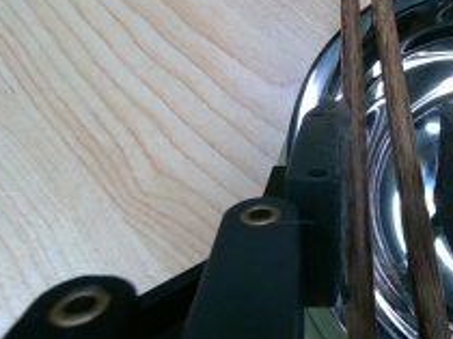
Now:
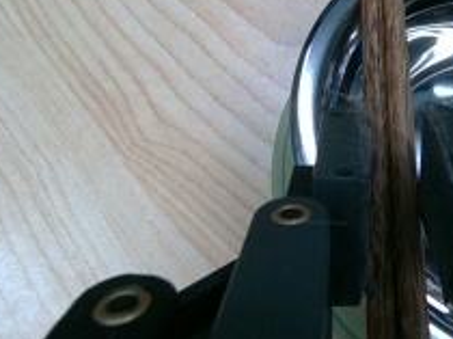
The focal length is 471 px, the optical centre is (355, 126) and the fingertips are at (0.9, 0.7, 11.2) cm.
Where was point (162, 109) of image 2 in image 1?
[159, 159]
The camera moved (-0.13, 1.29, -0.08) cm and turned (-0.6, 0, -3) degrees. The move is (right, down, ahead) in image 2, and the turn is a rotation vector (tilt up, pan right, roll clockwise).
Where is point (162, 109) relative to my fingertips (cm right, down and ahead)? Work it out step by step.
Same point in image 1: (159, 159)
Lens distortion: small
Without the rotation = (159, 159) rotated by (0.6, 0, 3) degrees = (158, 144)
Parallax in y = 144 - 109 = 35 px
Pixels from centre = 144 - 126 = 18 px
Depth = (focal length * move down - pixels from centre * move ahead) / parallax = (471 * 1.29 - 18 * (-0.08)) / 35 = (607.59 - (-1.44)) / 35 = 609.03 / 35 = 17.4 cm
Right of the camera = (x - centre x) * depth / focal length = (162 - 355) * 17.4 / 471 = -7.1 cm
Down from the camera = (y - centre y) * depth / focal length = (109 - 126) * 17.4 / 471 = -0.6 cm
Offset = (right, down, depth) - fingertips = (-7.1, -0.6, 17.4) - (0.9, 0.7, 11.2) = (-8.0, -1.3, 6.2) cm
Between the fingers? no
